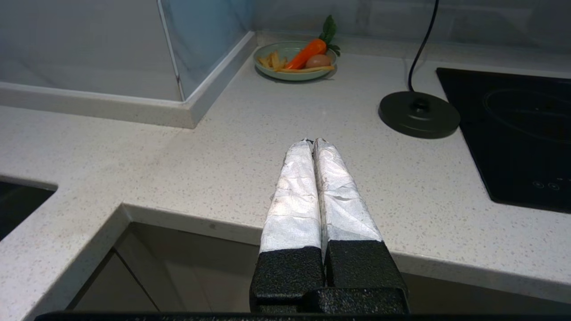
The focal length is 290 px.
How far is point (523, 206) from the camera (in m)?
0.370
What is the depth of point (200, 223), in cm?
36.5
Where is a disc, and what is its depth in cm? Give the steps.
Pixel: (415, 113)
Edges: (380, 105), (458, 124)
Apparent size = sqrt((458 - 380)^2 + (124 - 105)^2) = 80 px
Physical size ≈ 13.4 cm
Distance = focal length * physical size / apparent size = 290 * 13.4 / 80 = 48.6 cm
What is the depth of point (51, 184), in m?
0.403
